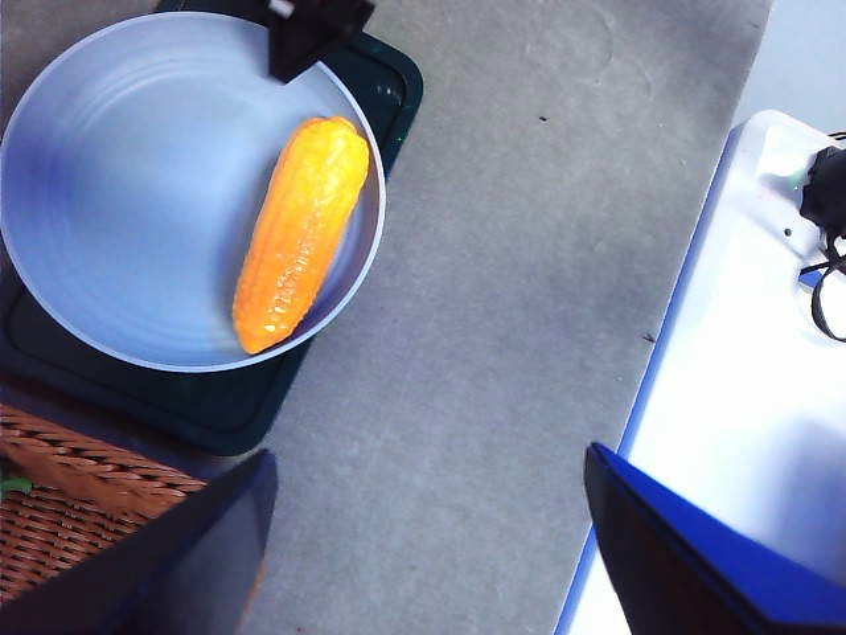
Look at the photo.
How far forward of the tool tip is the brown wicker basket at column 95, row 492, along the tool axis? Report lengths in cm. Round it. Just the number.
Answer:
15
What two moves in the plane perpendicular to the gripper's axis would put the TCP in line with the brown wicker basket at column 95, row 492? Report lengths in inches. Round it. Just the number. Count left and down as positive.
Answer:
[7, 5]
